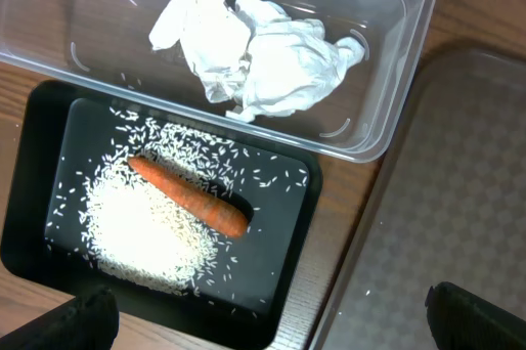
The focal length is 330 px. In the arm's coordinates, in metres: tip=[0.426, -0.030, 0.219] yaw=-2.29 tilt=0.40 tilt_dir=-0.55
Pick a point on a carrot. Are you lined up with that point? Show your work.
Carrot: at (213, 211)
Spot straight below the gripper: (285, 204)
Gap right in the picture ≈ -0.065 m
Gap up in the picture ≈ -0.004 m
Picture right, in the arm's axes = (cos(yaw), sin(yaw)) = (cos(-2.29), sin(-2.29)) = (-0.659, -0.752)
Picture up, in the arm's axes = (-sin(yaw), cos(yaw)) = (0.752, -0.659)
Move = gap right × picture right + gap up × picture up = -0.065 × (-0.659, -0.752) + (-0.004) × (0.752, -0.659) = (0.040, 0.052) m
Target = tip + move = (0.426, -0.030) + (0.040, 0.052) = (0.466, 0.022) m
Length of the move = √(0.040² + 0.052²) = 0.066 m
Lined up (within 0.02 m)? 0.066 ≥ 0.02, so no
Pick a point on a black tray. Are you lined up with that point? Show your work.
Black tray: at (70, 123)
Spot straight below the gripper: (285, 204)
Gap right in the picture ≈ -0.219 m
Gap up in the picture ≈ 0.079 m
Picture right, in the arm's axes = (cos(yaw), sin(yaw)) = (cos(-2.29), sin(-2.29)) = (-0.659, -0.752)
Picture up, in the arm's axes = (-sin(yaw), cos(yaw)) = (0.752, -0.659)
Move = gap right × picture right + gap up × picture up = -0.219 × (-0.659, -0.752) + 0.079 × (0.752, -0.659) = (0.204, 0.113) m
Target = tip + move = (0.426, -0.030) + (0.204, 0.113) = (0.630, 0.083) m
Length of the move = √(0.204² + 0.113²) = 0.233 m
Lined up (within 0.02 m)? 0.233 ≥ 0.02, so no
